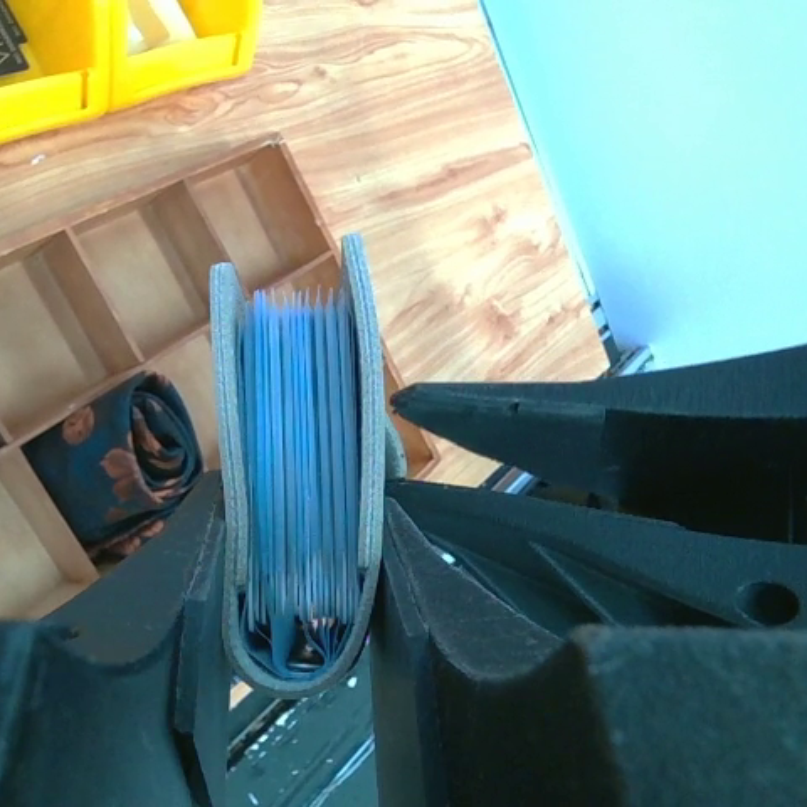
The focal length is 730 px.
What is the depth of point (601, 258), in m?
0.861
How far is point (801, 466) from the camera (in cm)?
15.5
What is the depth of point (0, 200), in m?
0.405
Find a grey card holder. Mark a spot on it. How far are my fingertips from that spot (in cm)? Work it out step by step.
Where the fingertips would meet: pixel (312, 501), depth ~ 14.9 cm
Grey card holder: pixel (310, 446), depth ~ 11.7 cm
Ahead = object depth - fingertip depth = 11.7 - 14.9 = -3.2 cm
Right of the fingertips ~ 0.0 cm
Down from the fingertips ~ -1.3 cm
Straight-line distance = sqrt(ahead**2 + right**2 + down**2) = sqrt((-3.2)**2 + 0.0**2 + (-1.3)**2) = 3.5 cm
